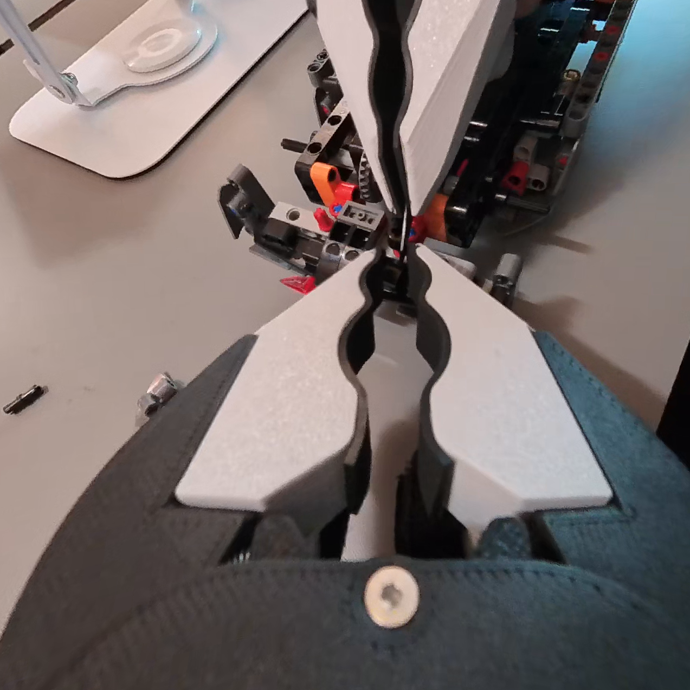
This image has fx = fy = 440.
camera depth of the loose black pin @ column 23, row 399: 22.9 centimetres
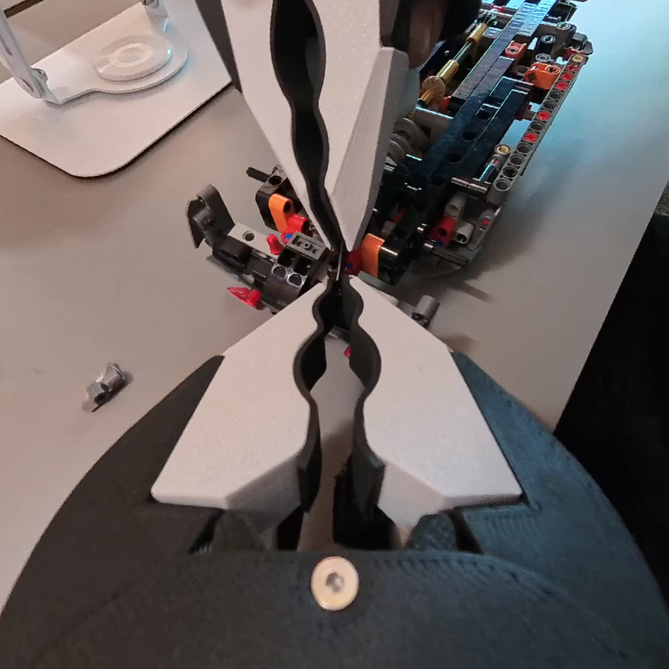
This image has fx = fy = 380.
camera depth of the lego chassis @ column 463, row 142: 17.2 centimetres
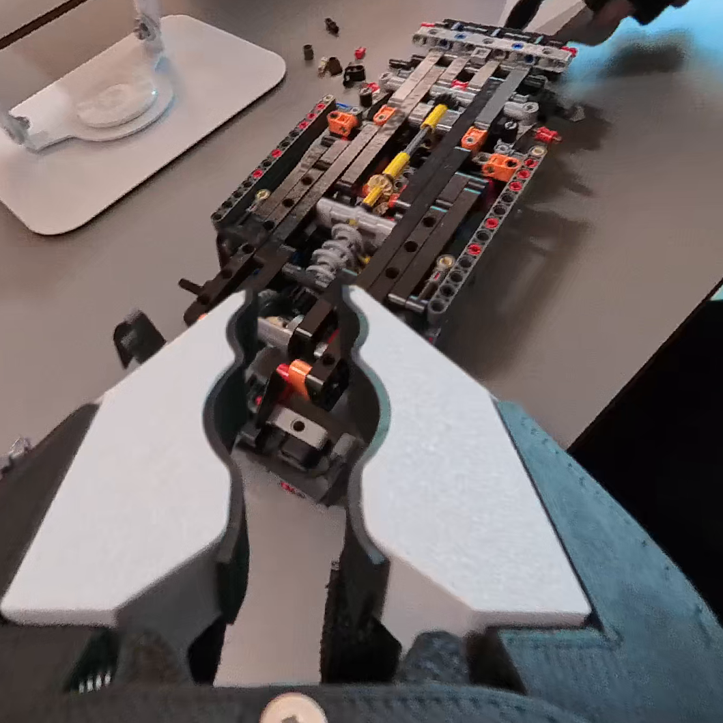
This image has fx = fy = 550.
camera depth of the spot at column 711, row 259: 29.1 centimetres
